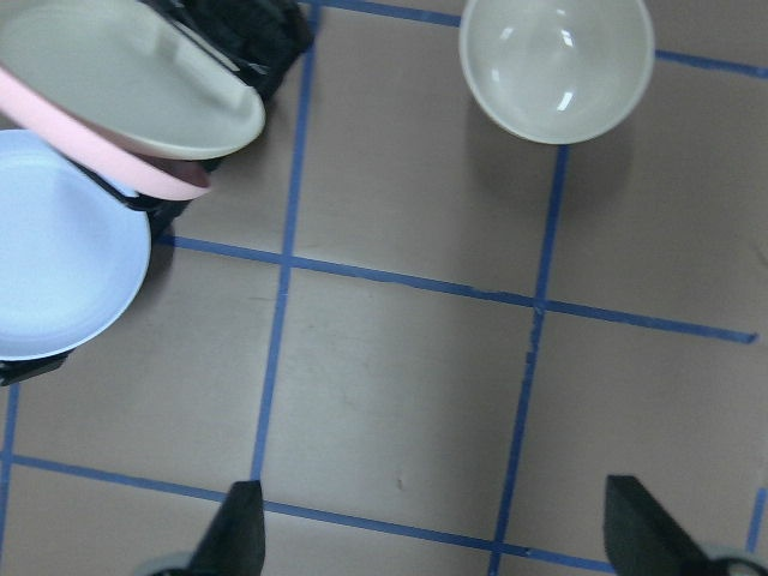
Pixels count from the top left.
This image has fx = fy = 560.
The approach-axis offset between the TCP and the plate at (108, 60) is 297 millimetres.
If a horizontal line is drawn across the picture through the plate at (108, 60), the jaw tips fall below it.
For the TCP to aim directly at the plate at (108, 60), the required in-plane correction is 233 millimetres to the left and 205 millimetres up.
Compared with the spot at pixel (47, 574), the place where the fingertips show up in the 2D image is higher.
